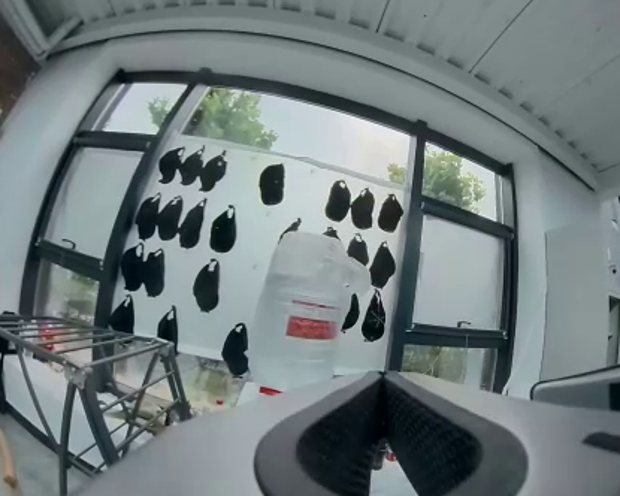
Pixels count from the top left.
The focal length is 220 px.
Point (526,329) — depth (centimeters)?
97.8cm
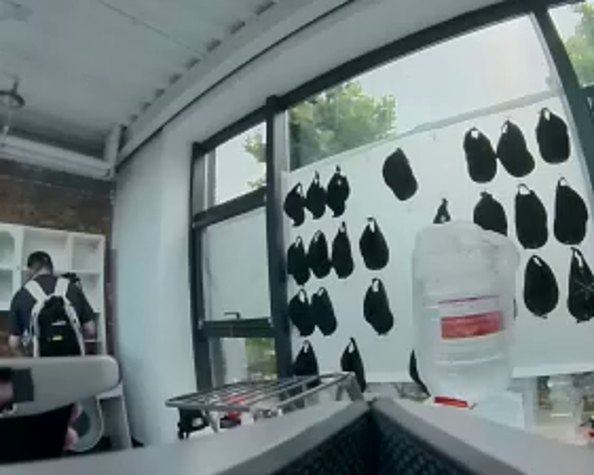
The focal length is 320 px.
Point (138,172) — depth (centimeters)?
277.6cm
